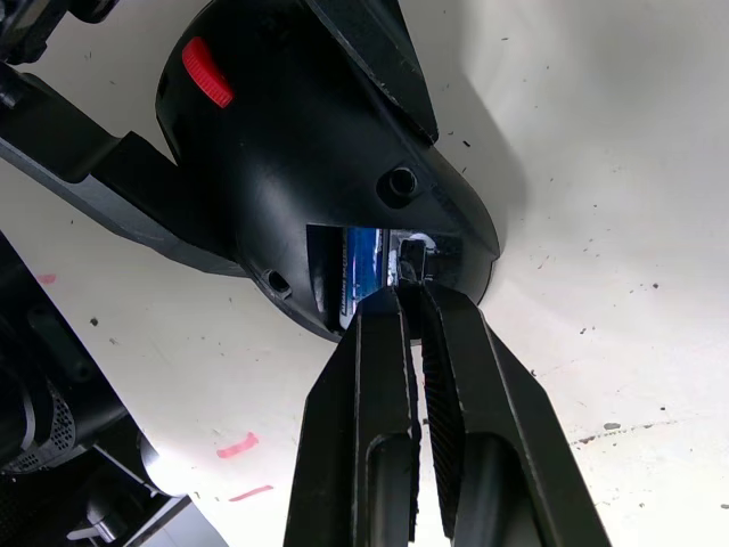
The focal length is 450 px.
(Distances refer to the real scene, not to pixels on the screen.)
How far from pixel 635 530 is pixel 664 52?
14.1 cm

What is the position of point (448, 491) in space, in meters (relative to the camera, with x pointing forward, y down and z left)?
(0.067, 0.034, -0.013)

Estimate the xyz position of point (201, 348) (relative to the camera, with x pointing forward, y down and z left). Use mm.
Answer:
(165, 29, 60)

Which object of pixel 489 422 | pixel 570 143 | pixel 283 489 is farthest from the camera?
pixel 283 489

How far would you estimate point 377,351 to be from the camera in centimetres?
7.1

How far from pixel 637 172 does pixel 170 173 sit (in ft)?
0.39

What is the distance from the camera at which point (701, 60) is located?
10.2cm

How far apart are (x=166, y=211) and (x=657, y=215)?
0.12 meters

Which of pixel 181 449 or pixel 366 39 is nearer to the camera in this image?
pixel 366 39

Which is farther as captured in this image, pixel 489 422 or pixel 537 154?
pixel 537 154

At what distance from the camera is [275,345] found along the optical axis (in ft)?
0.51

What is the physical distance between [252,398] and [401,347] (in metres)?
0.11

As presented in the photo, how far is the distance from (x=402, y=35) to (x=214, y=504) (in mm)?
191

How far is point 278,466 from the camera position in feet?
0.57

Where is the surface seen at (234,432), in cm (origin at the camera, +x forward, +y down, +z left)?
(17.5, 6.4, 5.1)

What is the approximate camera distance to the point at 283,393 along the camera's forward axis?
0.16 meters

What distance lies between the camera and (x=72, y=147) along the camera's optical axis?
0.330 feet

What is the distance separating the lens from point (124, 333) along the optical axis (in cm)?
17.2

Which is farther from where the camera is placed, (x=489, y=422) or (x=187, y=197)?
(x=187, y=197)

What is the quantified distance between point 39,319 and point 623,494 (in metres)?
0.32

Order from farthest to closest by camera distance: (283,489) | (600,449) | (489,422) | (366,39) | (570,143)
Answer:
1. (283,489)
2. (600,449)
3. (570,143)
4. (366,39)
5. (489,422)

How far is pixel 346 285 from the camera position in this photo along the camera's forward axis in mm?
115

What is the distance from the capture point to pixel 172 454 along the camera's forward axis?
18.7 cm
